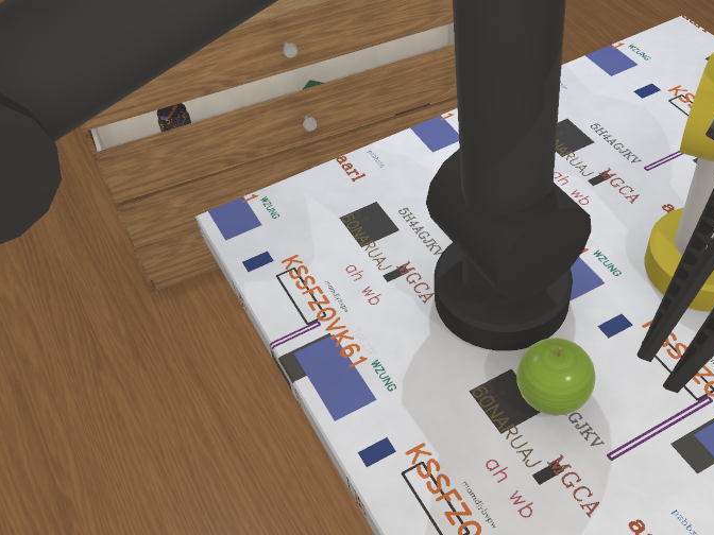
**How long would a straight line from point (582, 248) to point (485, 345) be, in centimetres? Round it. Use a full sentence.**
The actual distance between point (582, 248) and point (485, 345) is close to 12 centimeters.

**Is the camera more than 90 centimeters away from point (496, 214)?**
No.

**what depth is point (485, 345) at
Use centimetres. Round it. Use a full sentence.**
The estimated depth of point (485, 345) from the camera is 72 centimeters.

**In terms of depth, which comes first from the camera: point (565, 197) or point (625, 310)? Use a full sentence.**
Point (565, 197) and point (625, 310) differ in depth, and the closer of them is point (565, 197).

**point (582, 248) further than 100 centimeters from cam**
No.

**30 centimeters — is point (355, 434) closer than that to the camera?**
No.

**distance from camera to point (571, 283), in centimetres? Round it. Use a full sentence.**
The distance between the lens and point (571, 283) is 73 centimeters.

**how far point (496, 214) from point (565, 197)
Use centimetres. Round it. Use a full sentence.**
In the real scene, point (496, 214) and point (565, 197) are separated by 6 centimeters, point to point.

